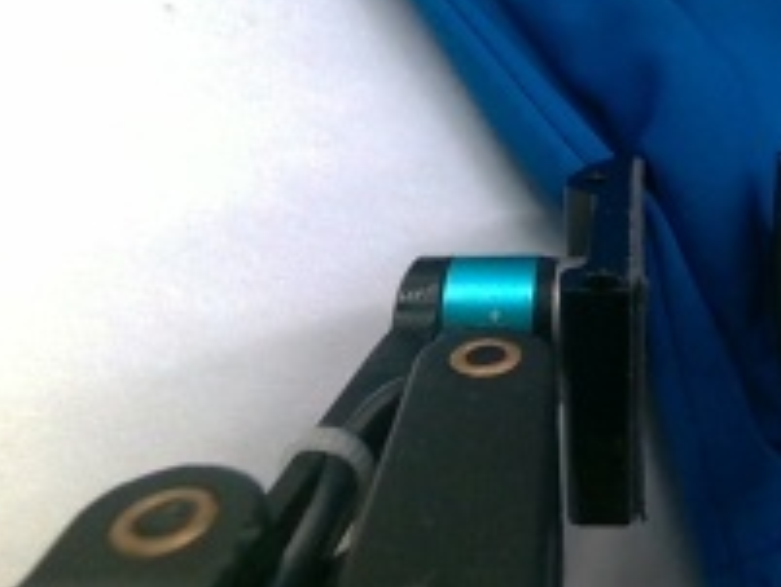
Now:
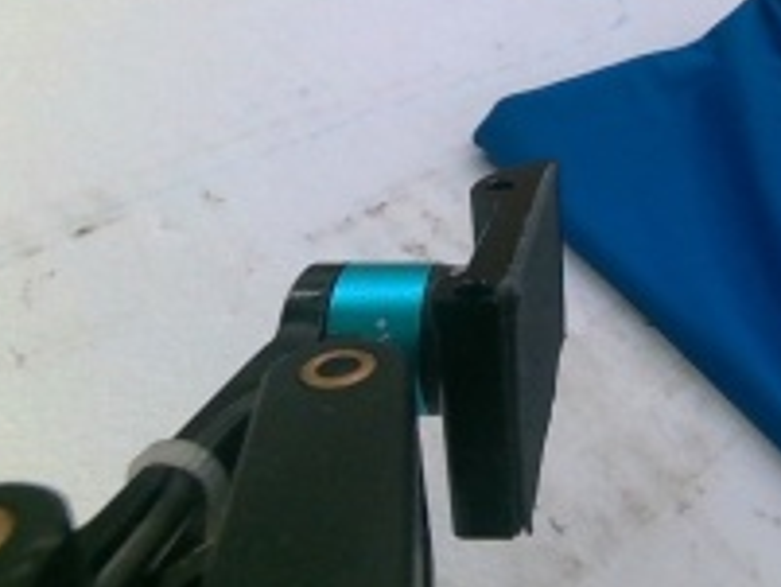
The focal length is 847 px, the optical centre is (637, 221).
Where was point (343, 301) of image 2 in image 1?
on the gripper
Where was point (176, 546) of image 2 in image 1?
on the gripper
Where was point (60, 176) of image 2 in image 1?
out of view
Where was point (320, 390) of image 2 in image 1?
on the gripper
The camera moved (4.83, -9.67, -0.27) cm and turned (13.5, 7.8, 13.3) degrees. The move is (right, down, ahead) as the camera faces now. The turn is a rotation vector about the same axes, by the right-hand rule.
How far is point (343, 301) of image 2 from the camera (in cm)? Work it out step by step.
In image 1: it moves with the camera, so can't triangulate
Depth by eye: about 8.4 cm
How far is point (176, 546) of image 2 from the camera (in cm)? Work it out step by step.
In image 1: it moves with the camera, so can't triangulate
Depth by eye: about 6.3 cm
